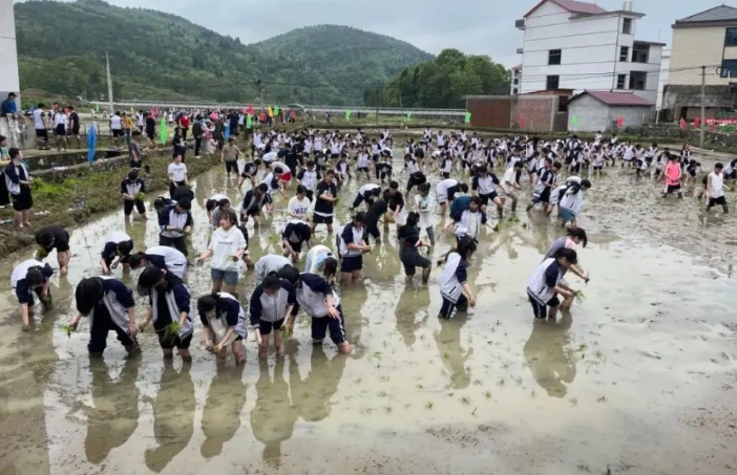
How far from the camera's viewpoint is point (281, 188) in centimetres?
1315

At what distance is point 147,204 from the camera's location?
1486 centimetres

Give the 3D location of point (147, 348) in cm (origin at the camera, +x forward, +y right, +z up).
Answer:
(673, -251, -126)

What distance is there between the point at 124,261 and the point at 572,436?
20.2ft

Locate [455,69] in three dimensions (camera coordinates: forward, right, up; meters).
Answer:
(69.62, 10.17, 19.72)

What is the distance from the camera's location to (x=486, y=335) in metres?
7.32

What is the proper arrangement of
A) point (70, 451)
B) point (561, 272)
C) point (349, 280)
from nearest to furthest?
1. point (70, 451)
2. point (561, 272)
3. point (349, 280)

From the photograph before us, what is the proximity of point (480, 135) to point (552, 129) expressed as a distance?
22.0ft

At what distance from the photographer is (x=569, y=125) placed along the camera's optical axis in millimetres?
41500

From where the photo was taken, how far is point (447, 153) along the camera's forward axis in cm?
1877

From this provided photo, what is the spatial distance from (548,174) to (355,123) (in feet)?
103

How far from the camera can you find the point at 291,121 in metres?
43.3

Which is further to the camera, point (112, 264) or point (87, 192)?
point (87, 192)

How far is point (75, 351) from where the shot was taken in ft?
21.7

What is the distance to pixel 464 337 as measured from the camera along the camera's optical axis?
725cm

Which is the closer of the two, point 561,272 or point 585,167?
point 561,272

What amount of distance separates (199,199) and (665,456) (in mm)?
13366

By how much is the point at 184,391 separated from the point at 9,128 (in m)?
15.7

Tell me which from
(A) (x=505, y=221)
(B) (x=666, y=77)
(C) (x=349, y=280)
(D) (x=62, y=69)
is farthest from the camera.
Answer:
(D) (x=62, y=69)

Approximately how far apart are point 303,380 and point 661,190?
16.5m

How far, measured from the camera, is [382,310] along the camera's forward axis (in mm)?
8102

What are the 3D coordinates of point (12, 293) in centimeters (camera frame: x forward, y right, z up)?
(833, -500, -78)
